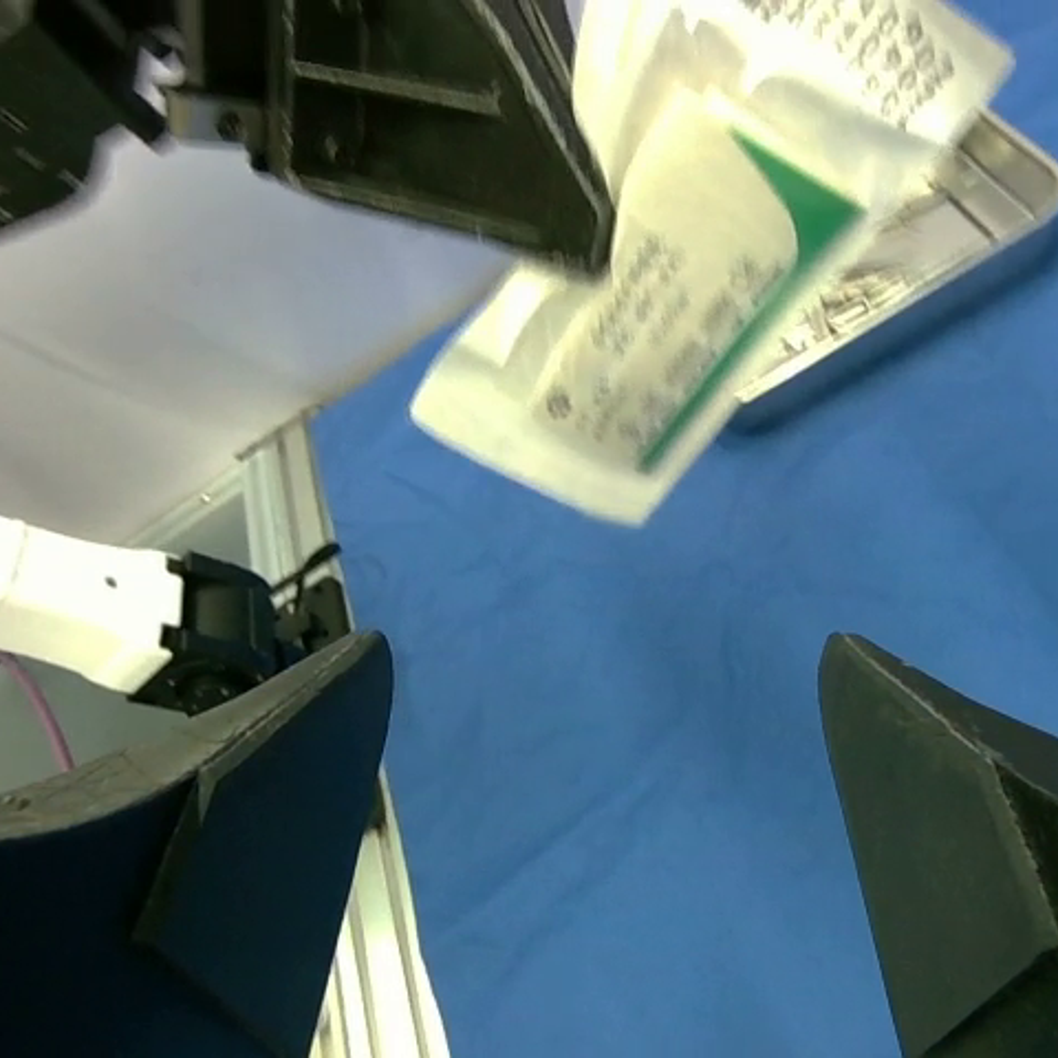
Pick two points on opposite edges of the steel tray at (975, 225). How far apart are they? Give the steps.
True size ≈ 18.5 cm
Opposite edges: (815, 398), (1043, 153)
Size in the image = √((1043 - 815)² + (398 - 153)²) = 335 px
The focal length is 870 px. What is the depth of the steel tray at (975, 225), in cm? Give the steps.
Distance = focal length × true size / size in the image = 870 × 18.5 / 335 = 48.0 cm
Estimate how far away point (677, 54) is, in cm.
13.7
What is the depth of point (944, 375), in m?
0.495
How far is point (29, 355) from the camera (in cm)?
65.3
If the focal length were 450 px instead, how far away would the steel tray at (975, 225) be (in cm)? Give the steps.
Distance = focal length × true size / size in the image = 450 × 18.5 / 335 = 24.9 cm
